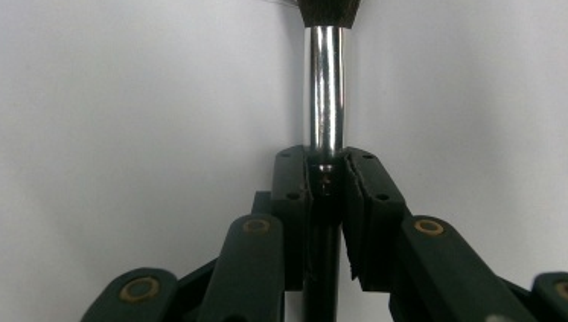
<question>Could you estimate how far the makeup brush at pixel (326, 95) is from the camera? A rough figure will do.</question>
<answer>8 centimeters</answer>
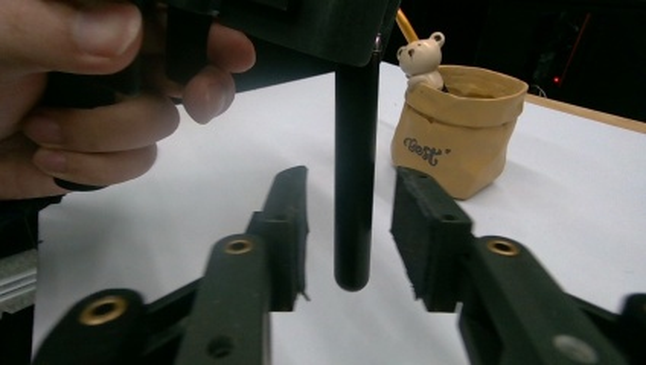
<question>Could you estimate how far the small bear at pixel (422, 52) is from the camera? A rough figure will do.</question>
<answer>22 centimeters</answer>
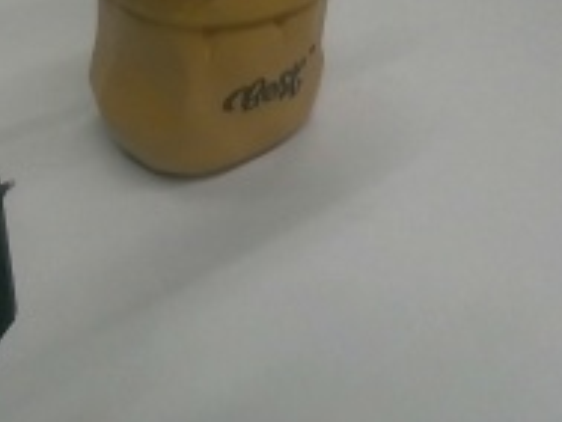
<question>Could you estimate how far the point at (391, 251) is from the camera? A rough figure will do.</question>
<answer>21 centimeters</answer>
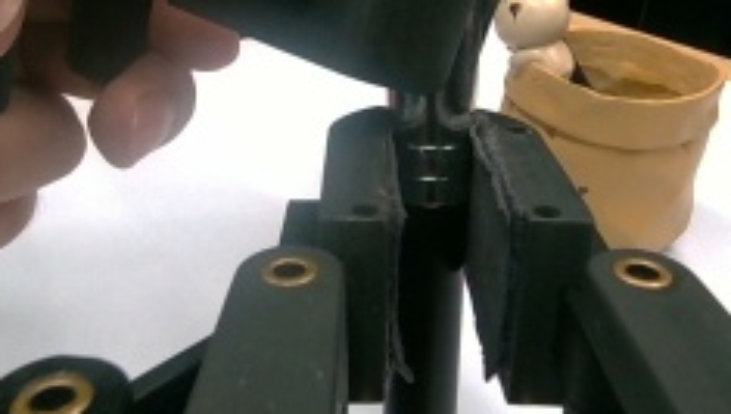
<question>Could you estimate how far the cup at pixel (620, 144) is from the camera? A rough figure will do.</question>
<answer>23 centimeters</answer>
